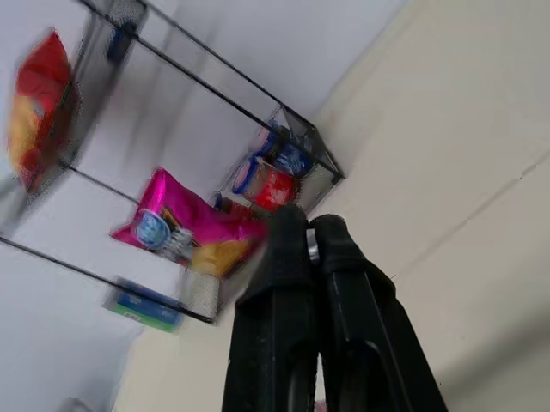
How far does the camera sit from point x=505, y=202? Approx. 8.7 in
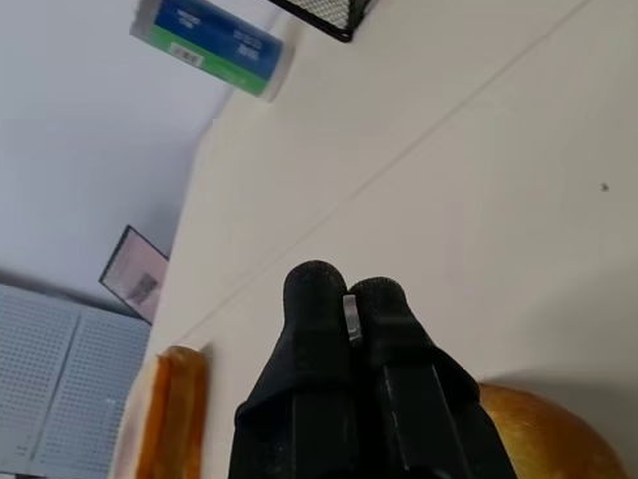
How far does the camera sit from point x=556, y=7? Approx. 7.8 in
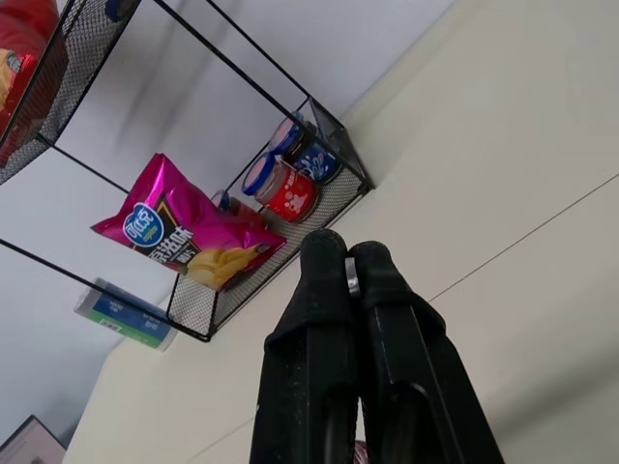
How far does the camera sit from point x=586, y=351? Approx. 6.9 in
